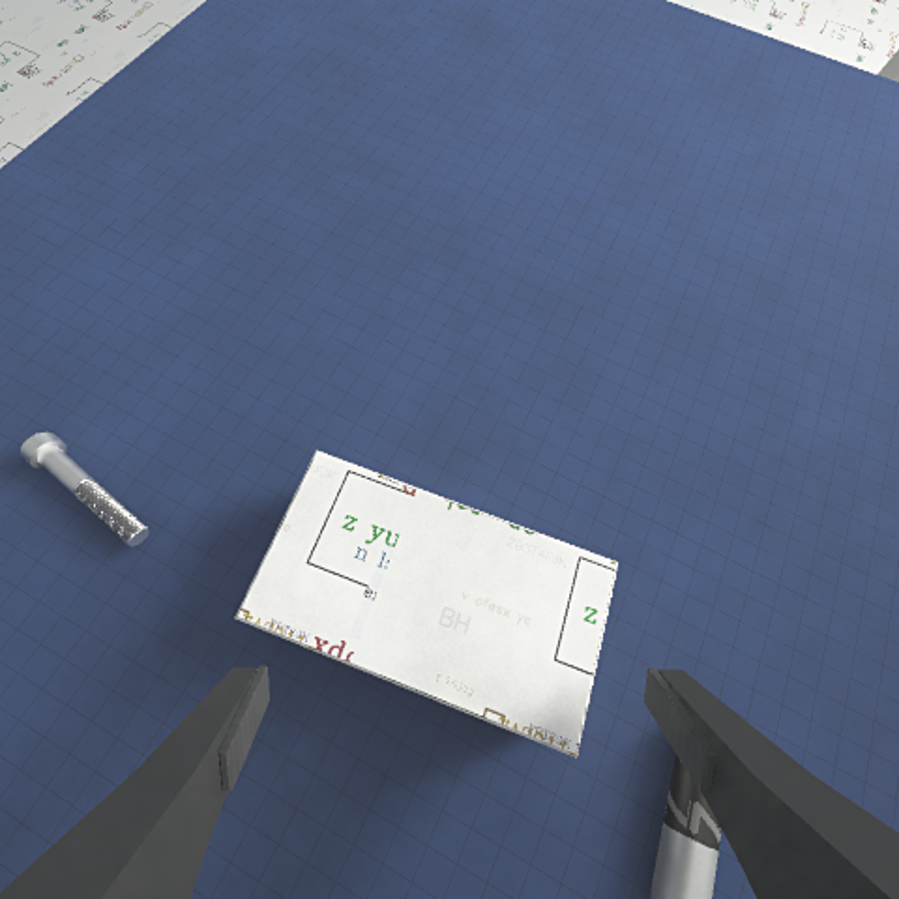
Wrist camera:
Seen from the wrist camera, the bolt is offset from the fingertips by 12.4 centimeters left.
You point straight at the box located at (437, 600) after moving 0.4 centimeters left and 1.0 centimeters up.
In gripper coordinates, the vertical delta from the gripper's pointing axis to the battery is 5.7 centimeters down.
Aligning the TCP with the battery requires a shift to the right.
